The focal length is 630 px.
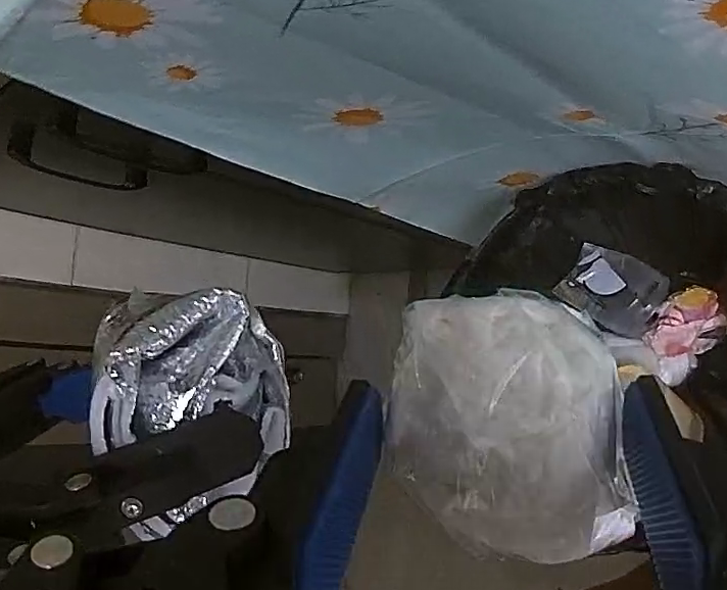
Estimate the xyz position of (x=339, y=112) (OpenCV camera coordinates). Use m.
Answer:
(-0.013, -0.083, 0.280)

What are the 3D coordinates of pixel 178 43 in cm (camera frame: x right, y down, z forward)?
(-7.0, -8.7, 20.5)

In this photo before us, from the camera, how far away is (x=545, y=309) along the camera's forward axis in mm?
114

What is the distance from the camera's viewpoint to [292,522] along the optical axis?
0.273ft

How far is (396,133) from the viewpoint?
30.9 centimetres

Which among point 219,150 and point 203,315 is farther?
point 219,150

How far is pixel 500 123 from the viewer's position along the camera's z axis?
0.29 metres

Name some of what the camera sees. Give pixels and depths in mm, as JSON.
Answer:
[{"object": "foil bag", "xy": [178, 350], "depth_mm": 157}]

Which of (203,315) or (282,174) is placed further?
(282,174)

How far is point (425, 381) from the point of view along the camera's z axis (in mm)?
116

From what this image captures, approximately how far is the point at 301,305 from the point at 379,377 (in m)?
0.19

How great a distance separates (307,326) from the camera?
3.613 feet

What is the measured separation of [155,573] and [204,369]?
0.275 ft

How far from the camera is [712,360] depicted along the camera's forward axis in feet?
1.38

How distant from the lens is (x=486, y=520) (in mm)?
107

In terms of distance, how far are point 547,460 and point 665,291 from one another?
14.84 inches

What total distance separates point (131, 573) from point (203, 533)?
0.01 metres

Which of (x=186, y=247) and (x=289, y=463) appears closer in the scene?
(x=289, y=463)
